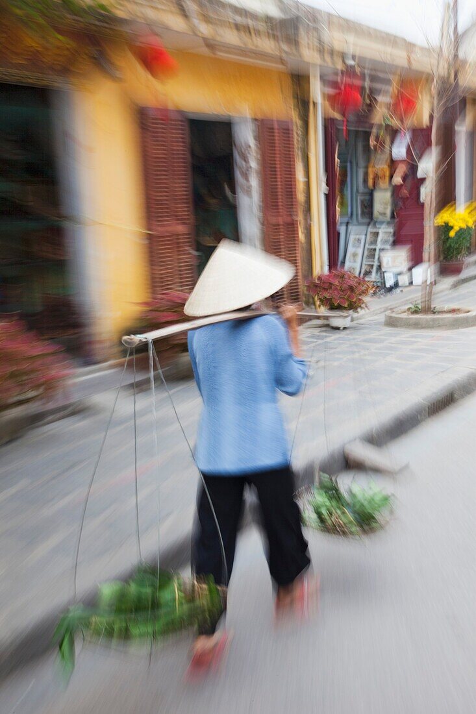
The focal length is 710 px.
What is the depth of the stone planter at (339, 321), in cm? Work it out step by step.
Edge pixels: (327, 320), (351, 320)
True size ~ 30.9 cm
Apparent size = 351 - 327 = 24 px
Depth = focal length * true size / apparent size = 710 * 30.9 / 24 = 914.1 cm
